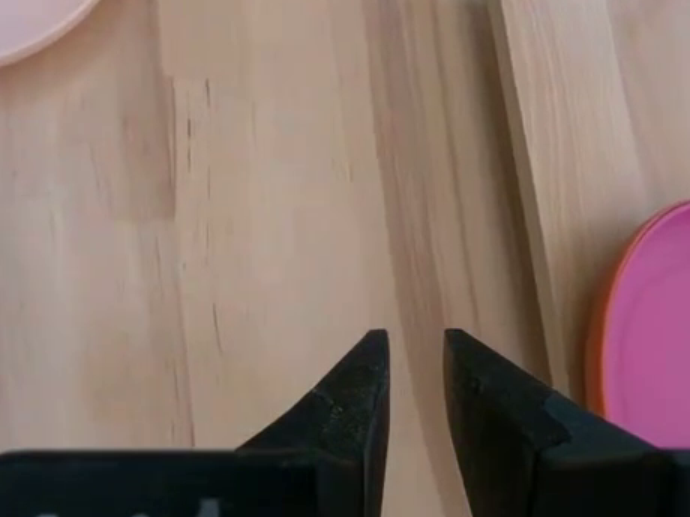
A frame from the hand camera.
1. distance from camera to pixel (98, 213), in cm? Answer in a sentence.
From where the picture was taken, pixel (98, 213) is about 22.8 cm away.
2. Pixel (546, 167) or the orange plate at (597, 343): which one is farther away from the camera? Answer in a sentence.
Comparing the orange plate at (597, 343) and pixel (546, 167), the more distant object is pixel (546, 167).
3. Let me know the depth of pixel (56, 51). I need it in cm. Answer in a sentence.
The range from the camera to pixel (56, 51) is 23.3 cm.
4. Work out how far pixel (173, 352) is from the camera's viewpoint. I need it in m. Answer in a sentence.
Looking through the camera, pixel (173, 352) is about 0.229 m away.
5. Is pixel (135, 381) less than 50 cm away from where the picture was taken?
yes
